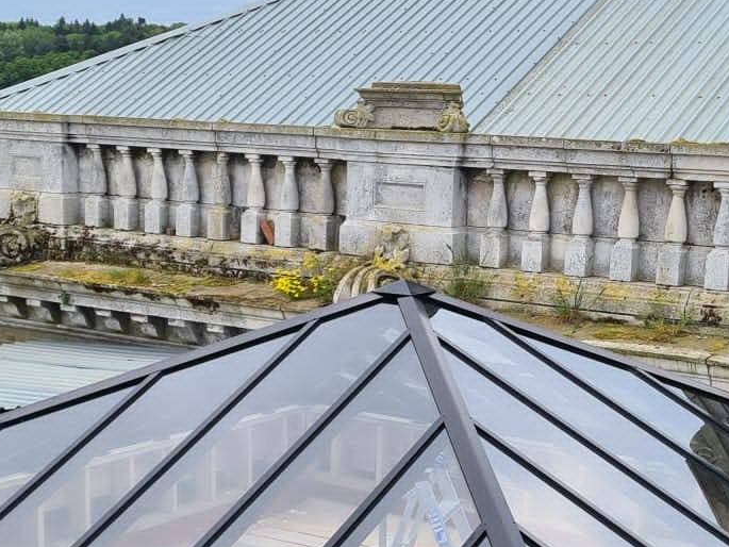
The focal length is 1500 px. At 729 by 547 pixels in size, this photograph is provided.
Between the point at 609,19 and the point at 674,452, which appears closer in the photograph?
the point at 674,452

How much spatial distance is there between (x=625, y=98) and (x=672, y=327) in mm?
5102

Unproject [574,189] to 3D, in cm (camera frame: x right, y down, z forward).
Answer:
(220, -87, 1584)

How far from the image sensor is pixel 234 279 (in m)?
17.7

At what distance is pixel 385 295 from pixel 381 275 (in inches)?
264

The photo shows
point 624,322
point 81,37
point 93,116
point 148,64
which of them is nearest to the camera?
point 624,322

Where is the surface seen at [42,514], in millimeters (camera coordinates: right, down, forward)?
(-1855, 1386, 8508)

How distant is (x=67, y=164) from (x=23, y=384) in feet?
14.6

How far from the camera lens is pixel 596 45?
20.8 m

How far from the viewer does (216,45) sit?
24.2m

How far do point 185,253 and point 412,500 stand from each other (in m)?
10.9

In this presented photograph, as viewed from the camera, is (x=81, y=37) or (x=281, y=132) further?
(x=81, y=37)

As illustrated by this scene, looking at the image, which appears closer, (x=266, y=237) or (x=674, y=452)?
(x=674, y=452)

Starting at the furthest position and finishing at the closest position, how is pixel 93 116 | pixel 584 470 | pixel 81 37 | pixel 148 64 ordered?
pixel 81 37 > pixel 148 64 > pixel 93 116 > pixel 584 470

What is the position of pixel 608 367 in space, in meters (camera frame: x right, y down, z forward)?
(1.62, 0.63, 9.96)

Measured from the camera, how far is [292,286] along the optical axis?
16460 millimetres

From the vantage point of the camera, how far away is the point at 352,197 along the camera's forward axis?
17031 mm

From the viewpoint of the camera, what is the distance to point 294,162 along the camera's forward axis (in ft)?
57.3

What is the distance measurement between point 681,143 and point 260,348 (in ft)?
22.0

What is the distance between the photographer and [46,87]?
24.1m

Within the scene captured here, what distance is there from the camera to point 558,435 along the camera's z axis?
8474 millimetres

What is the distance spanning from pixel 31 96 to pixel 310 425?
1668 centimetres

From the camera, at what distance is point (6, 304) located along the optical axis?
19.1 metres
